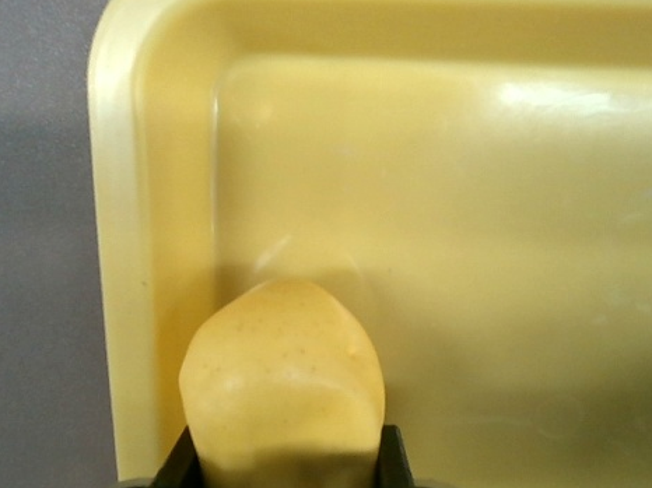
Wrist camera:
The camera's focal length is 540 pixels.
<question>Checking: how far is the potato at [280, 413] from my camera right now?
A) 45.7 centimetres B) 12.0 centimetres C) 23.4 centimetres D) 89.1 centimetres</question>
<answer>B</answer>
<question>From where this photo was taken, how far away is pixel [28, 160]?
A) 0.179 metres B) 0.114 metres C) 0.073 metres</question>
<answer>A</answer>
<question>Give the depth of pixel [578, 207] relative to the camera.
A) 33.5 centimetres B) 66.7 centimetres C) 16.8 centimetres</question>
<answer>C</answer>
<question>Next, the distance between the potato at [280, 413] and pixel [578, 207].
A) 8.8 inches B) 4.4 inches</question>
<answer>B</answer>
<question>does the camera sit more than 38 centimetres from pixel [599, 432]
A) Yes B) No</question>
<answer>B</answer>
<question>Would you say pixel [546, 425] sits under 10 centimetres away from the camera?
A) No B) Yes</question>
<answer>A</answer>
